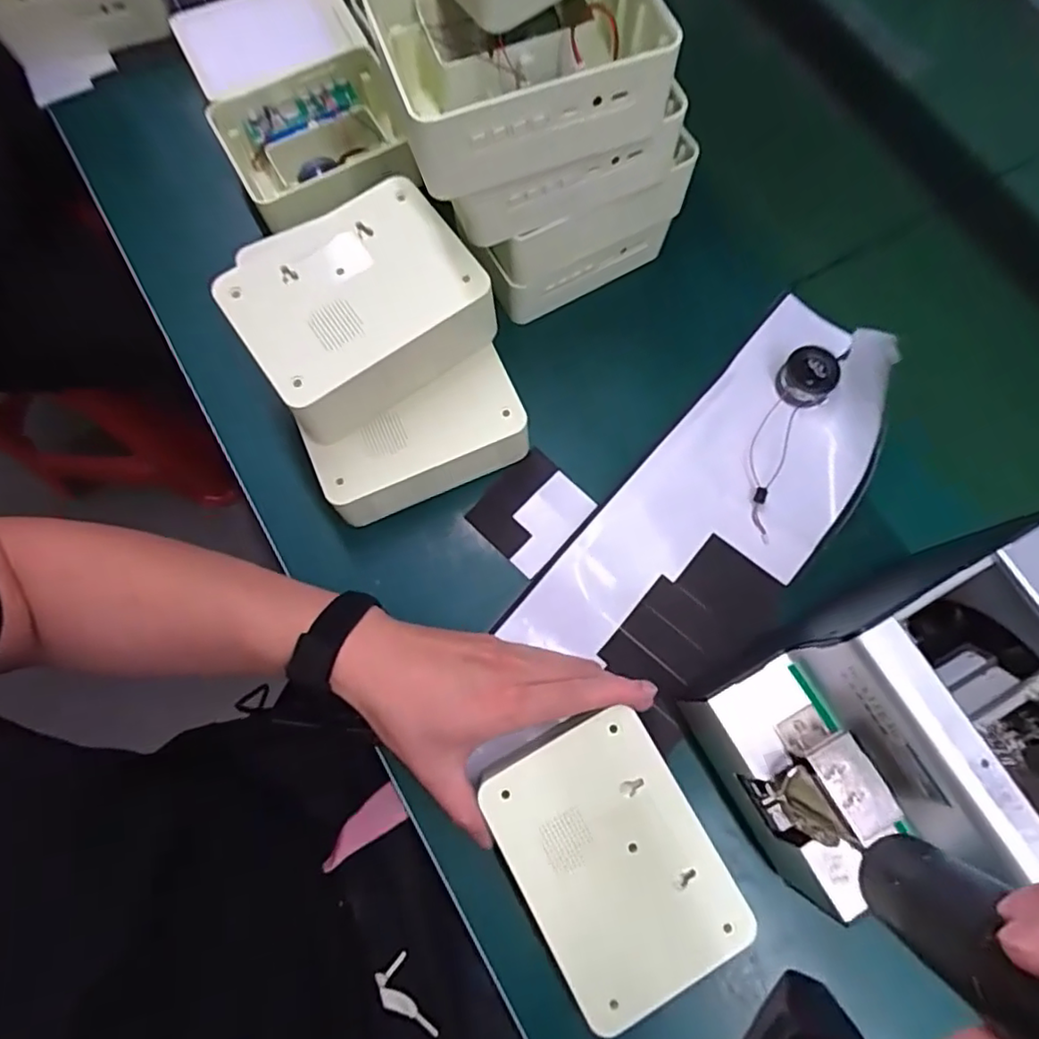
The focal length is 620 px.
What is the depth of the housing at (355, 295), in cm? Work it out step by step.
Opposite edges: (260, 367), (458, 237)
Actual size ≈ 15.0 cm
Apparent size = √((458 − 260)² + (367 − 237)²) = 237 px
Distance from the camera = focal length × actual size / apparent size = 620 × 15.0 / 237 = 39.2 cm
